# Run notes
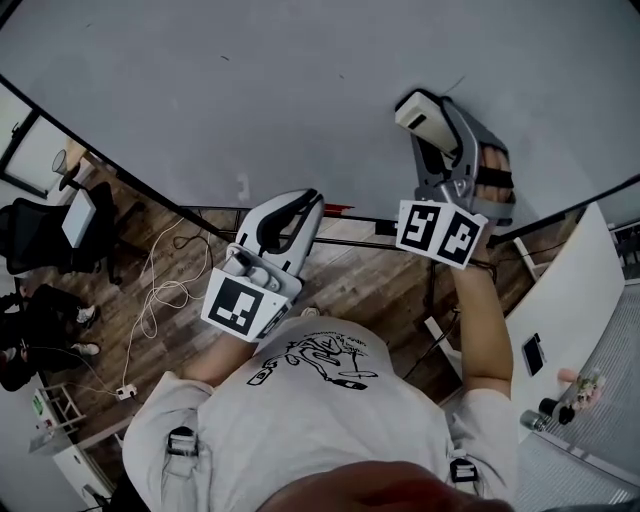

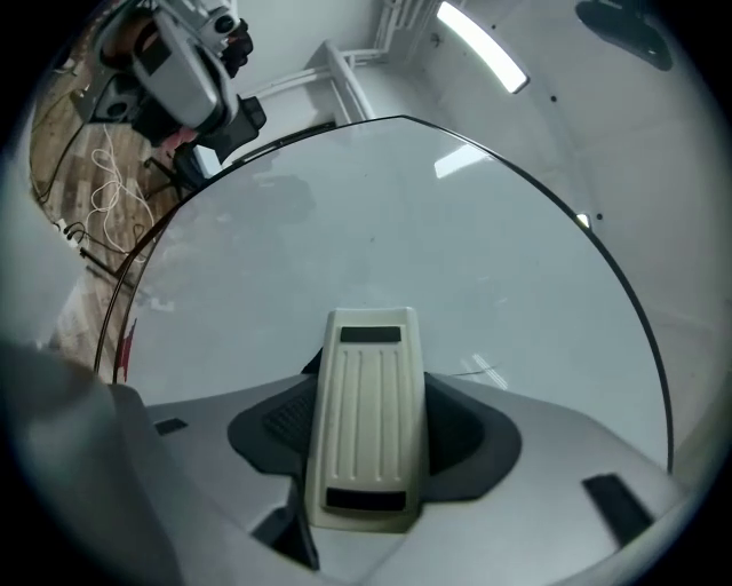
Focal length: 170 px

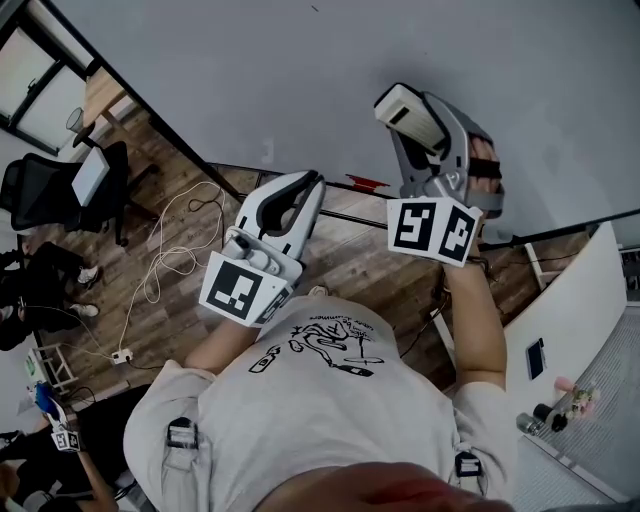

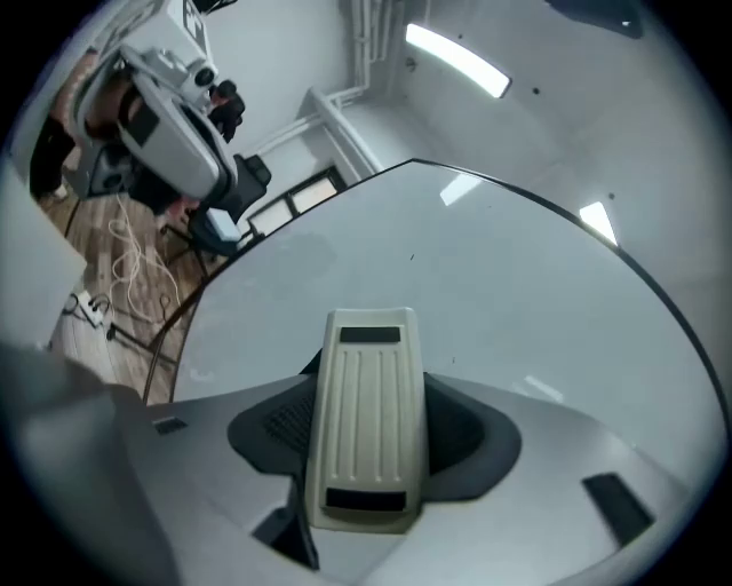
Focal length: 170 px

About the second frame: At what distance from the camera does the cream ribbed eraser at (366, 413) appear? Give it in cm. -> Its depth is about 6.8 cm.
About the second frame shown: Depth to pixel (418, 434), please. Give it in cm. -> 6.2 cm from the camera.
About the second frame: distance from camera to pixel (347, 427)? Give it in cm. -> It's 6.5 cm away.
